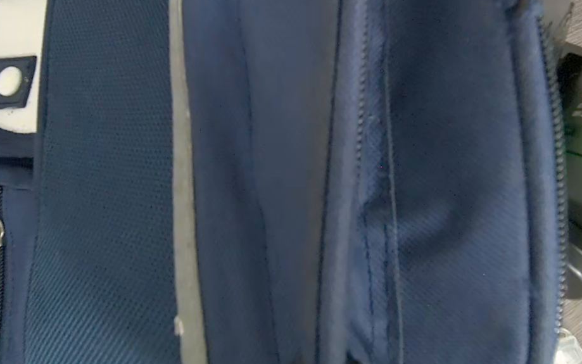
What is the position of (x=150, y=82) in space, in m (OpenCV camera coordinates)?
(-0.048, -0.033, 0.149)

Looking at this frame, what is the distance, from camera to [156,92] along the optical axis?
14.7 cm

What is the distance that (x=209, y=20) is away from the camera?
0.118m

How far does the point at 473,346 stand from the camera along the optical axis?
9.6 cm

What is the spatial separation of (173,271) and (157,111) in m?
0.051

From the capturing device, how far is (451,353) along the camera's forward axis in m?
0.099

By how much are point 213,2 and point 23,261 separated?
0.204 m

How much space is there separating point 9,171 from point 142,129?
153 millimetres

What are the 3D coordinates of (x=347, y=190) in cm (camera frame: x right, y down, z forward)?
(1.1, 0.1, 7.7)

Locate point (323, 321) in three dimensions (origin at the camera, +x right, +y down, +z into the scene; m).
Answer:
(0.006, 0.023, 0.078)

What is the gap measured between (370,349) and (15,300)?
224 mm

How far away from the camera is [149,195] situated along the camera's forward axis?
14.2cm

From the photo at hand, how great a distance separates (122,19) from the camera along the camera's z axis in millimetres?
158

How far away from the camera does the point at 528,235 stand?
0.088 m

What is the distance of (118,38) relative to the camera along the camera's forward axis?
159 mm

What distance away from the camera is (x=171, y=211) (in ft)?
0.442
